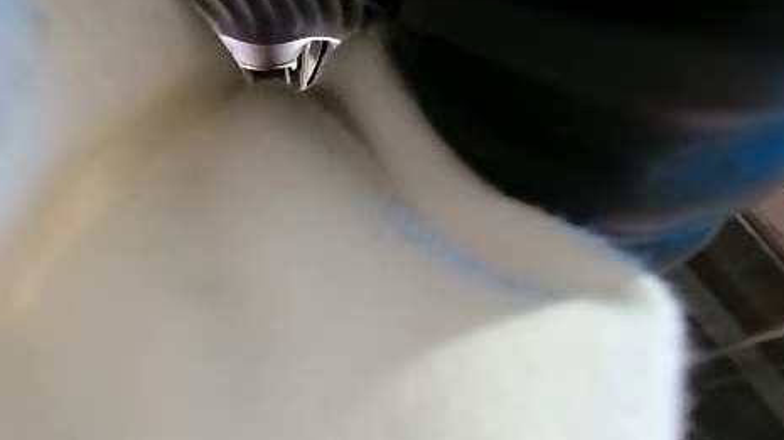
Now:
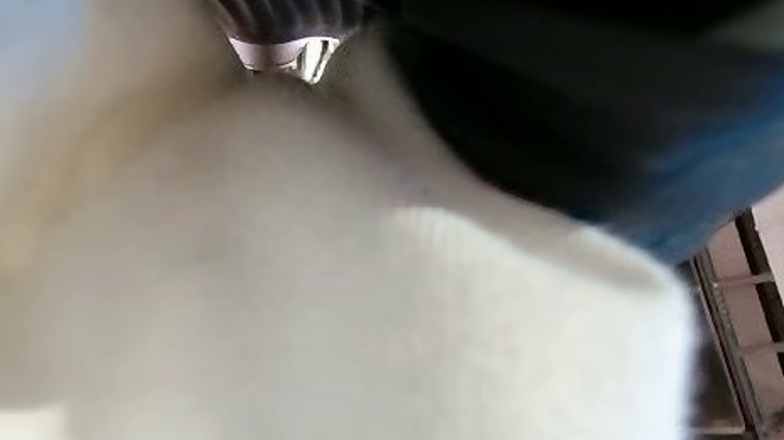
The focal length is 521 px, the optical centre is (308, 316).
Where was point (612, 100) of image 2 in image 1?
on the gripper
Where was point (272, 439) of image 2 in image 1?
out of view
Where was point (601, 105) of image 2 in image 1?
on the gripper
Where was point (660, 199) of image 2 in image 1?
on the gripper
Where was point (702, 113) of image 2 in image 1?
on the gripper
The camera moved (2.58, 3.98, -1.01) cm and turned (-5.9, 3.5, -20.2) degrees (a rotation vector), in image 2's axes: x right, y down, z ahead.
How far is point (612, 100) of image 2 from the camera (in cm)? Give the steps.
Match in image 1: it moves with the camera, so can't triangulate
Depth by eye ≈ 5.5 cm
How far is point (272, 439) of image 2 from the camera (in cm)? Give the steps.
Match in image 1: out of view, so can't triangulate
Depth by eye ≈ 7.0 cm
